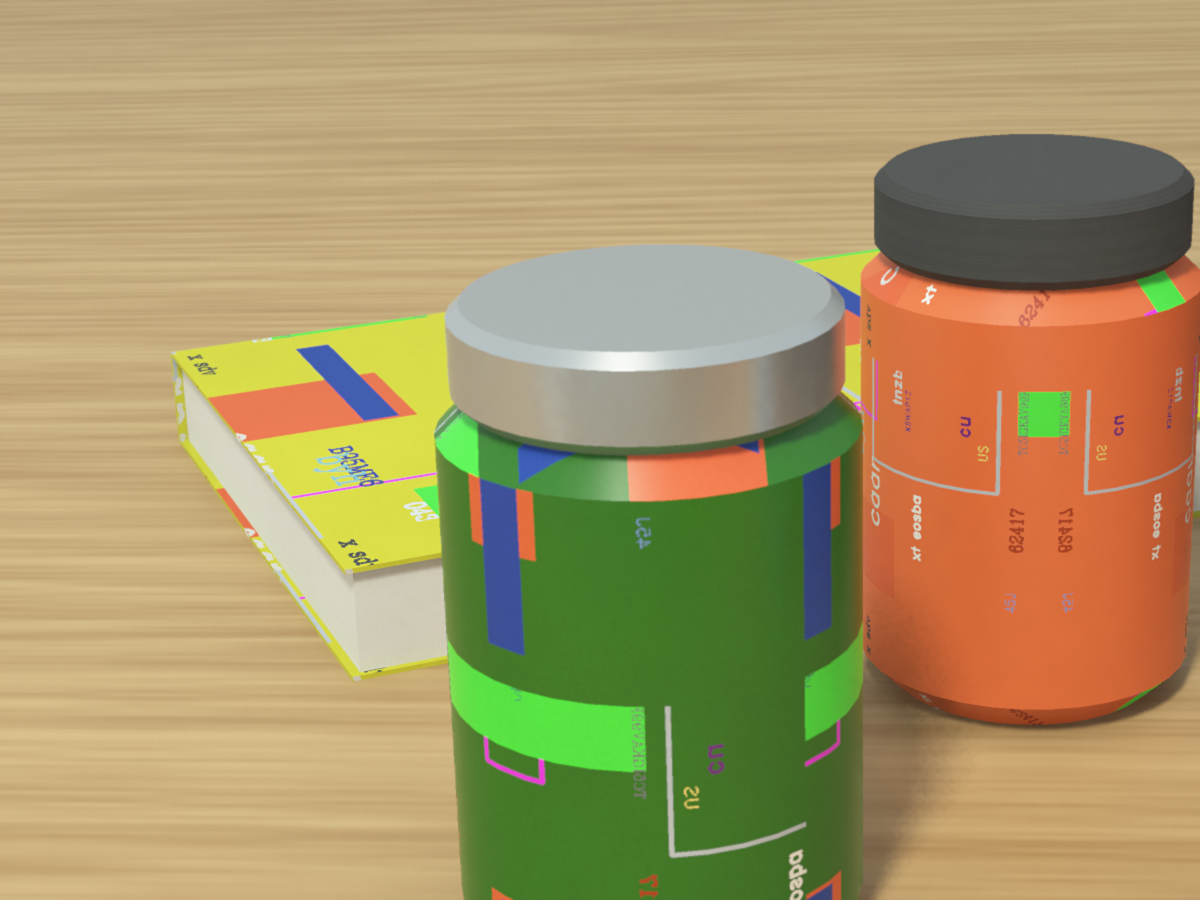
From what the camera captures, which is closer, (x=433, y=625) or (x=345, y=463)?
(x=433, y=625)

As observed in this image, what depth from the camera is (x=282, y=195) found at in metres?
0.853

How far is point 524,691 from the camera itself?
36.7cm

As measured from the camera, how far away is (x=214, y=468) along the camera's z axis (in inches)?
23.59

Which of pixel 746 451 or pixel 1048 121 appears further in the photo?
pixel 1048 121

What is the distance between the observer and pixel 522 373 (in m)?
0.353

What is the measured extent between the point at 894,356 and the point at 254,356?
210 mm

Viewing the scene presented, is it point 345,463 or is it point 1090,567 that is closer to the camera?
point 1090,567

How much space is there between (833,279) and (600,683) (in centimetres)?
31.0

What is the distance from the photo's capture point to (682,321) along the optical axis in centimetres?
36.0

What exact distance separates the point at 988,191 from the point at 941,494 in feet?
0.176

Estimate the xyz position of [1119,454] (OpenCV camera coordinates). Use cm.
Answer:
(9.0, 0.1, 44.3)

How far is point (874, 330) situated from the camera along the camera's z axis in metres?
0.455

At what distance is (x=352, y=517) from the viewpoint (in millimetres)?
510

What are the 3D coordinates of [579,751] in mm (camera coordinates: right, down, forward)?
(-3, 43, 366)

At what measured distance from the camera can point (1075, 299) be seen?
435mm

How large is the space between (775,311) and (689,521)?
0.112ft
